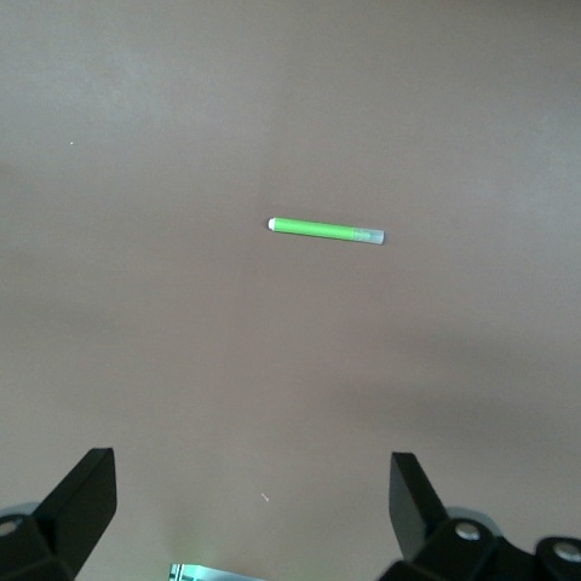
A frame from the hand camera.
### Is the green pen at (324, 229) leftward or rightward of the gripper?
right

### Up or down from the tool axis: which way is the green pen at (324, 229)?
The gripper should go up.

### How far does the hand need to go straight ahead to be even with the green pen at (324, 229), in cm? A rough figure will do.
39 centimeters along the approach axis.

